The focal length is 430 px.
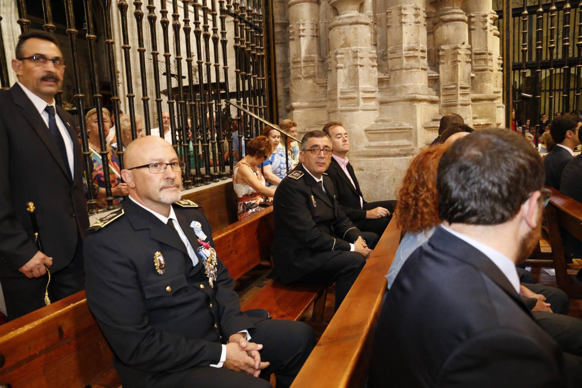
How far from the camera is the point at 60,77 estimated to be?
2.13 m

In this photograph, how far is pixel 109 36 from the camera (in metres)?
2.98

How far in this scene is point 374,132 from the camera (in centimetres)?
491

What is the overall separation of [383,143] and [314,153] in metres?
2.00

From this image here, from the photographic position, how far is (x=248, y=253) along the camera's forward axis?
120 inches

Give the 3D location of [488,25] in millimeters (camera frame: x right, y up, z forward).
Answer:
(2824, 2411, 6160)

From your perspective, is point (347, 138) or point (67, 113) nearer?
point (67, 113)

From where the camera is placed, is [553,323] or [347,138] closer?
[553,323]

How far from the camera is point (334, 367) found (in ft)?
3.95

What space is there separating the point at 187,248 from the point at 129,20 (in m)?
7.88

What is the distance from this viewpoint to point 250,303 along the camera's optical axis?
2.64m

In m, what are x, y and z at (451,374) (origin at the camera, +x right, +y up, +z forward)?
(0.31, -0.35, 0.84)

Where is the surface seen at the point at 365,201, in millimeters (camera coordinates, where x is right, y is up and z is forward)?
(853, -81, 4906)

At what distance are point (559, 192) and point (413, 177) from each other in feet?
8.51

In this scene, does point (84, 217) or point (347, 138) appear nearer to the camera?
point (84, 217)

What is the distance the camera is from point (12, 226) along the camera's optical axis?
1852 mm

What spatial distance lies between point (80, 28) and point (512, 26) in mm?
10650

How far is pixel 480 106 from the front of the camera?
6055 millimetres

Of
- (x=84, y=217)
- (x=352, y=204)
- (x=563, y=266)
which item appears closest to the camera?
(x=84, y=217)

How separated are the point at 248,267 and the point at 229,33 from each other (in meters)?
6.33

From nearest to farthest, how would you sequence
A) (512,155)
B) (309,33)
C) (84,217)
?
(512,155) < (84,217) < (309,33)

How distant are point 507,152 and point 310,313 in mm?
2594

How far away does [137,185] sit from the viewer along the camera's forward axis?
1.82 m
